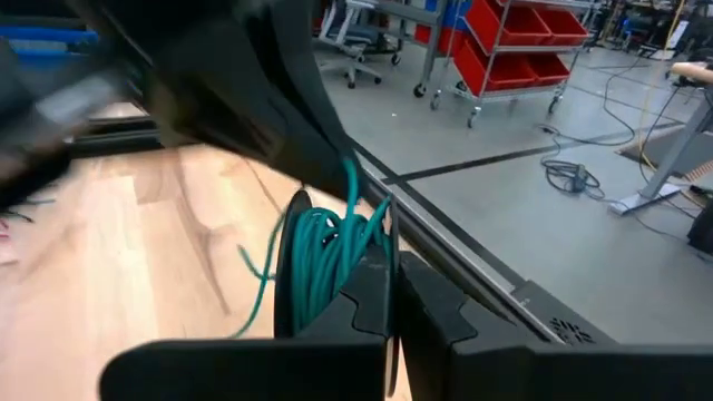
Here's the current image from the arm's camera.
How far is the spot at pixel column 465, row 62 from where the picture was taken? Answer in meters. 2.883 meters
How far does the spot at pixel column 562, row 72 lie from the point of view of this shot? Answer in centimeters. 310.7 centimeters
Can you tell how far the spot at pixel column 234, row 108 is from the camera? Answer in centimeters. 12.2 centimeters
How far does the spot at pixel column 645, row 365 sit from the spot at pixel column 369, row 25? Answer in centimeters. 376.9 centimeters
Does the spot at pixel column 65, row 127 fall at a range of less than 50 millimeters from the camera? No
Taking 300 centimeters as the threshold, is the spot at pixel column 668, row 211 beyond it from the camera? No
